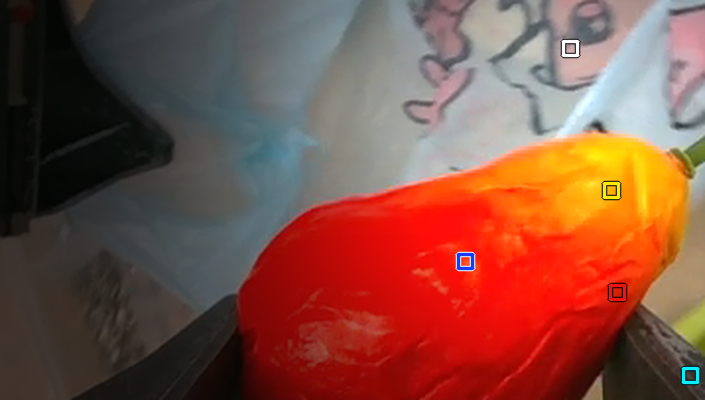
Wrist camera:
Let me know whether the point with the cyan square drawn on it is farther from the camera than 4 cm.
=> yes
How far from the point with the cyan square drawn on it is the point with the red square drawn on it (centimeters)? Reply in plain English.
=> 2.1 cm
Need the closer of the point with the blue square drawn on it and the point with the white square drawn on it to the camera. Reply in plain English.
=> That would be the point with the blue square drawn on it.
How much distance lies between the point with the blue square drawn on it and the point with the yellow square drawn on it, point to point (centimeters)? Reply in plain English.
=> I get 2.7 cm.
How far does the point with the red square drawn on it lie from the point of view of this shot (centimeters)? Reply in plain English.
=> Close to 12.0 cm.
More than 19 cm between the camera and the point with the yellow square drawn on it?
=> no
